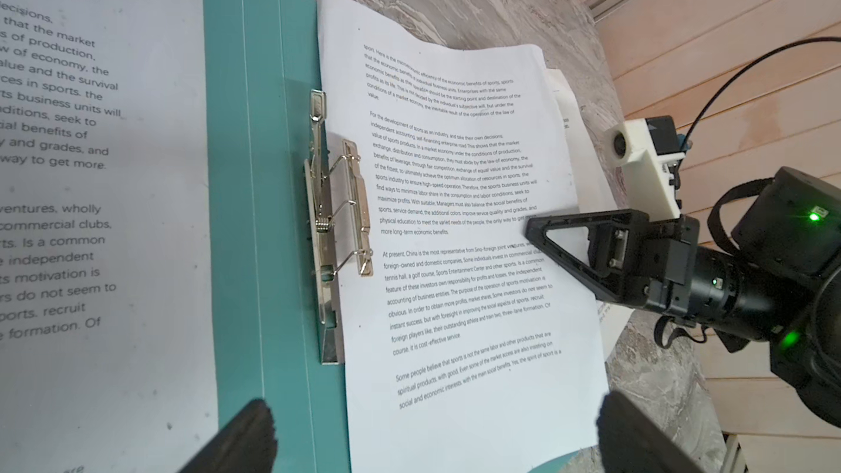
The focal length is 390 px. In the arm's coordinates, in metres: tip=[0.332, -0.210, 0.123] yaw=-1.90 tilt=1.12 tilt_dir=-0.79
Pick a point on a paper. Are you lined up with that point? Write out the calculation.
Paper: pixel (49, 369)
Spot straight below the gripper: (254, 414)
Error right in the image ~ -0.069 m
Error up in the image ~ 0.013 m
Image right, in the arm's axes = (cos(yaw), sin(yaw)) = (cos(-1.90), sin(-1.90)) = (-0.323, -0.946)
Image up, in the arm's axes = (-sin(yaw), cos(yaw)) = (0.946, -0.323)
Move = error right * image right + error up * image up = -0.069 * (-0.323, -0.946) + 0.013 * (0.946, -0.323) = (0.035, 0.061) m
Target = tip + move = (0.332, -0.210) + (0.035, 0.061) = (0.367, -0.149) m
Distance to move = sqrt(0.035**2 + 0.061**2) = 0.070 m
Lined up (within 0.02 m)? 0.070 >= 0.02, so no
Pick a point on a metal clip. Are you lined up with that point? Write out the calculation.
Metal clip: pixel (331, 337)
Spot straight below the gripper: (254, 414)
Error right in the image ~ 0.030 m
Error up in the image ~ 0.032 m
Image right, in the arm's axes = (cos(yaw), sin(yaw)) = (cos(-1.90), sin(-1.90)) = (-0.323, -0.946)
Image up, in the arm's axes = (-sin(yaw), cos(yaw)) = (0.946, -0.323)
Move = error right * image right + error up * image up = 0.030 * (-0.323, -0.946) + 0.032 * (0.946, -0.323) = (0.021, -0.039) m
Target = tip + move = (0.332, -0.210) + (0.021, -0.039) = (0.353, -0.249) m
Distance to move = sqrt(0.021**2 + (-0.039)**2) = 0.044 m
Lined up (within 0.02 m)? 0.044 >= 0.02, so no
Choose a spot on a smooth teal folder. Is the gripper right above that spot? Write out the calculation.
Smooth teal folder: pixel (260, 20)
Spot straight below the gripper: (254, 414)
Error right in the image ~ -0.036 m
Error up in the image ~ 0.183 m
Image right, in the arm's axes = (cos(yaw), sin(yaw)) = (cos(-1.90), sin(-1.90)) = (-0.323, -0.946)
Image up, in the arm's axes = (-sin(yaw), cos(yaw)) = (0.946, -0.323)
Move = error right * image right + error up * image up = -0.036 * (-0.323, -0.946) + 0.183 * (0.946, -0.323) = (0.185, -0.025) m
Target = tip + move = (0.332, -0.210) + (0.185, -0.025) = (0.517, -0.235) m
Distance to move = sqrt(0.185**2 + (-0.025)**2) = 0.187 m
Lined up (within 0.02 m)? 0.187 >= 0.02, so no
